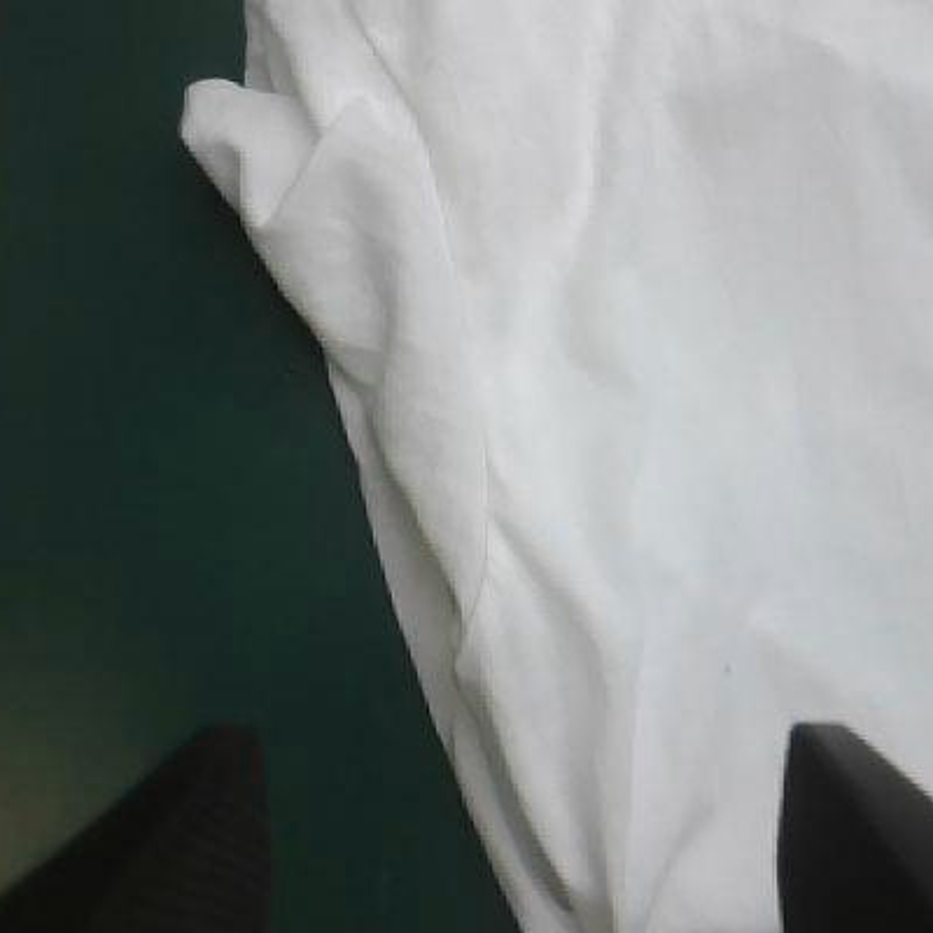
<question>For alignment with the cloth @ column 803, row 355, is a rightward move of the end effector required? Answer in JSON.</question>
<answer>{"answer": true}</answer>
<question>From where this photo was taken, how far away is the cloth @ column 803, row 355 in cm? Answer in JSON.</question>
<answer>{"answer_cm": 32}</answer>
